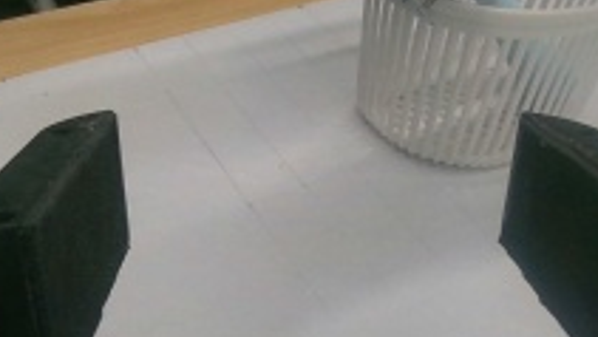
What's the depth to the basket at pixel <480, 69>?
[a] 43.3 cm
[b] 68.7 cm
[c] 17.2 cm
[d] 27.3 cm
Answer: d
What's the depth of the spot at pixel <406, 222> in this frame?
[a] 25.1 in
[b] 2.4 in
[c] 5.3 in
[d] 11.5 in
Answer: d
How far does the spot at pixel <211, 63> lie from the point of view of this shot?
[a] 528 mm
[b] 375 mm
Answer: b
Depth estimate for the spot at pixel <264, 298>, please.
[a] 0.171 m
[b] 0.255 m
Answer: b
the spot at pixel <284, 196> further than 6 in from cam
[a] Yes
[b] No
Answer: a
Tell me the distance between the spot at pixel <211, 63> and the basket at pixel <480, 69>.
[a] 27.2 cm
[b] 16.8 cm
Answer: b
